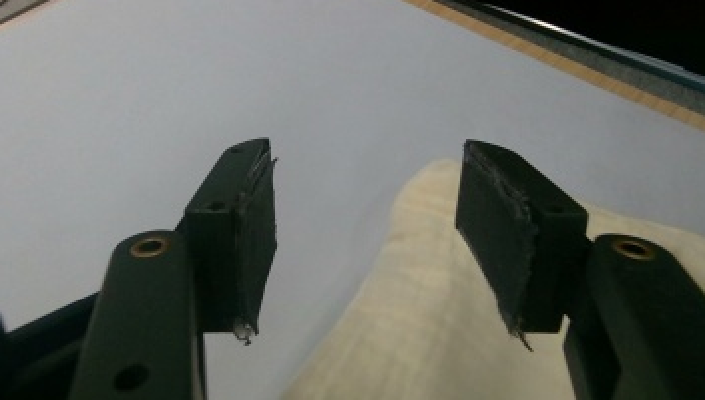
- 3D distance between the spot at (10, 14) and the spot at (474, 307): 1653 millimetres
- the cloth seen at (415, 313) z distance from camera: 163 millimetres
